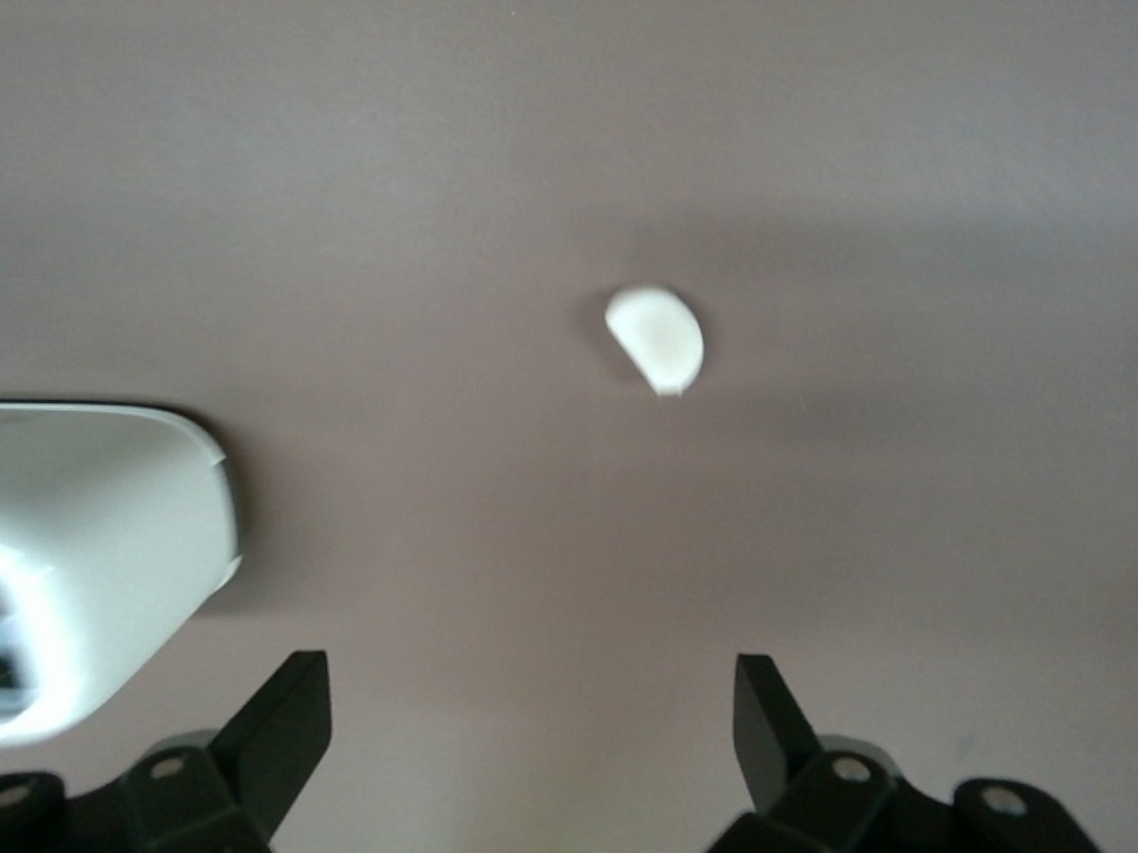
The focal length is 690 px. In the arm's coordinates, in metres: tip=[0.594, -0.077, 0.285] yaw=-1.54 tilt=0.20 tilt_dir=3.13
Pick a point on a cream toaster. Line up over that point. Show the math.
Cream toaster: at (98, 534)
Spot straight below the gripper: (560, 404)
Offset right in the picture: about -0.222 m
Offset up in the picture: about -0.029 m
Picture right, in the arm's axes = (cos(yaw), sin(yaw)) = (cos(-1.54), sin(-1.54)) = (0.031, -1.000)
Picture up, in the arm's axes = (-sin(yaw), cos(yaw)) = (1.000, 0.031)
Move = offset right * picture right + offset up * picture up = -0.222 * (0.031, -1.000) + (-0.029) * (1.000, 0.031) = (-0.036, 0.221) m
New position = tip + move = (0.594, -0.077) + (-0.036, 0.221) = (0.558, 0.144) m
Distance to move = sqrt((-0.036)^2 + 0.221^2) = 0.224 m
Lined up before moving (within 0.02 m)? 0.224 >= 0.02, so no
